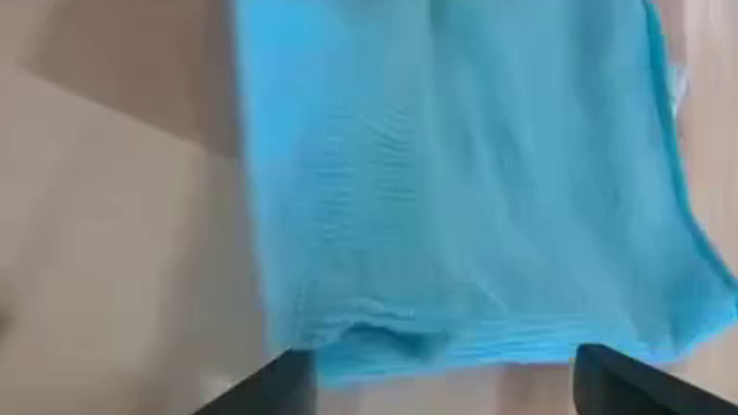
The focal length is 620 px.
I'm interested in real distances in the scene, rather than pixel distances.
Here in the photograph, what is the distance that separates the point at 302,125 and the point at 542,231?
74 mm

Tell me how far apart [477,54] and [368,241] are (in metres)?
0.07

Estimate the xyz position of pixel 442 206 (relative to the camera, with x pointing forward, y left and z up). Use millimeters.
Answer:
(161, -19, 0)

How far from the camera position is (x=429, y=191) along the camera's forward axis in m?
0.16

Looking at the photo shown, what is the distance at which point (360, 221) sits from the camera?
0.15 metres

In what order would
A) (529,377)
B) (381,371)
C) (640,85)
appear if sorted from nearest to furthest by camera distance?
(381,371) → (529,377) → (640,85)

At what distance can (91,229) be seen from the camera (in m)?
0.13

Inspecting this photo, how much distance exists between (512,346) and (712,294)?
80mm

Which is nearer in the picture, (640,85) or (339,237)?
(339,237)

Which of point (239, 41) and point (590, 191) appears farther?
point (590, 191)

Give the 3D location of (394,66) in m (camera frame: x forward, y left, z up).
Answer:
(0.167, -0.007, 0.037)

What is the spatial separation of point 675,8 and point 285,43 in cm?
20.1

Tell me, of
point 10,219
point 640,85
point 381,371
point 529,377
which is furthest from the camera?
point 640,85

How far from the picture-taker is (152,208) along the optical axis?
135 millimetres

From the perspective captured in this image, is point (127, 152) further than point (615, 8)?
No

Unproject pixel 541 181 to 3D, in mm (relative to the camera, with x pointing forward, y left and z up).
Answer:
(181, -50, 7)

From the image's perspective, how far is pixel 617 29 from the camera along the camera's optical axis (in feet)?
0.70

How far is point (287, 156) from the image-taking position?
0.15 m

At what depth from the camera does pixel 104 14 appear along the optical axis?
0.14m

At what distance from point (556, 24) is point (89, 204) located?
0.15 meters

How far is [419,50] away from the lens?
0.566ft

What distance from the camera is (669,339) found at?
7.22 inches
